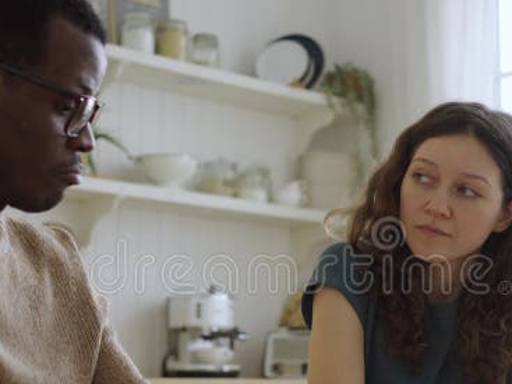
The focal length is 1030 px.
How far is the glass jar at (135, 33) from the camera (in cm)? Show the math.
Edge pixels: (138, 12), (138, 51)
Physical size ≈ 13.0 cm
Apparent size = 51 - 12 = 39 px
Distance = focal length * physical size / apparent size = 1030 * 13.0 / 39 = 343.3 cm
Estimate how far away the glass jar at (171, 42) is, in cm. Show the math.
Edge pixels: (171, 18), (171, 58)
Physical size ≈ 13.7 cm
Apparent size = 58 - 18 = 40 px
Distance = focal length * physical size / apparent size = 1030 * 13.7 / 40 = 352.8 cm
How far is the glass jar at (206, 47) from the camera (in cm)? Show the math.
Edge pixels: (204, 32), (204, 65)
Physical size ≈ 11.6 cm
Apparent size = 65 - 32 = 33 px
Distance = focal length * physical size / apparent size = 1030 * 11.6 / 33 = 362.1 cm
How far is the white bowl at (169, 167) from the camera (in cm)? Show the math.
Edge pixels: (133, 162), (198, 166)
Physical size ≈ 21.3 cm
Apparent size = sqrt((198 - 133)^2 + (166 - 162)^2) = 65 px
Distance = focal length * physical size / apparent size = 1030 * 21.3 / 65 = 337.5 cm
